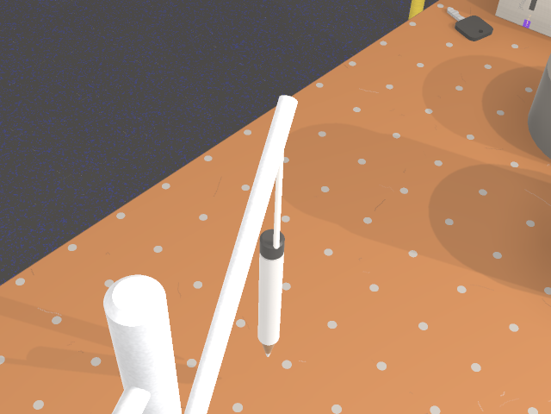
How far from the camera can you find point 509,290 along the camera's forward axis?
1.506 feet

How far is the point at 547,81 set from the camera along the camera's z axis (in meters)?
0.52

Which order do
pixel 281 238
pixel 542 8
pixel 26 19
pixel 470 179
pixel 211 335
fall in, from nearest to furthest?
pixel 211 335 → pixel 281 238 → pixel 470 179 → pixel 542 8 → pixel 26 19

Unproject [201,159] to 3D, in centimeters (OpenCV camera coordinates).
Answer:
(-4.8, -3.1, 52.1)

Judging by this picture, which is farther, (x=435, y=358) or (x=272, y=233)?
(x=435, y=358)

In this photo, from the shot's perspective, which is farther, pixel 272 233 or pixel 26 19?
pixel 26 19

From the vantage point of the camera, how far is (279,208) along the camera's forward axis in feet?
0.99

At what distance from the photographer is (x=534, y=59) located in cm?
60.0

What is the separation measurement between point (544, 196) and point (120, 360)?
0.40 metres

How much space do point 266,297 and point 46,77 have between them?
1419 mm

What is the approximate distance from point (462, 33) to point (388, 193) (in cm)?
18.3

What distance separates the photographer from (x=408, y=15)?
5.994ft

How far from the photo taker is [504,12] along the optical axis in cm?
62.8

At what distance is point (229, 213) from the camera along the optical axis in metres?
0.49

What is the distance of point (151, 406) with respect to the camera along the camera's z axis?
0.18m

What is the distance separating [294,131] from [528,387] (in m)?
0.23

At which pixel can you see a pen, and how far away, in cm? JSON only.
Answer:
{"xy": [269, 289], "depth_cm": 34.2}

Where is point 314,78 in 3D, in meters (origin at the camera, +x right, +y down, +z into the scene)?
(0.083, -0.271, 1.671)
